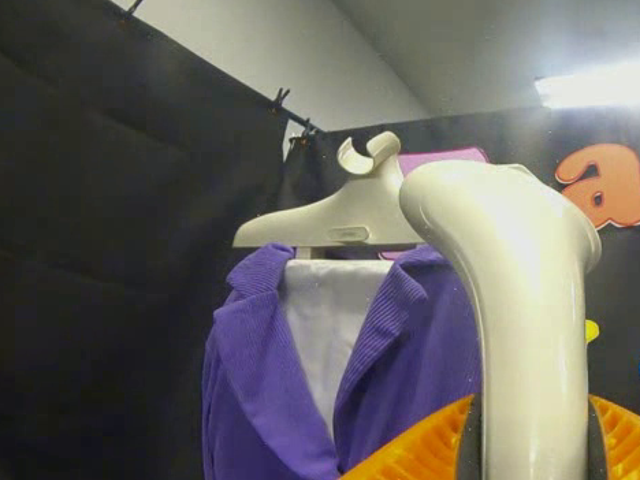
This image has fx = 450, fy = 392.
distance from the purple garment at x=265, y=390 to the garment steamer at x=525, y=335: 330 mm
camera-nearest of the purple garment at x=265, y=390 and the surface at x=538, y=401: the surface at x=538, y=401
the surface at x=218, y=472 range from camera: 421 mm
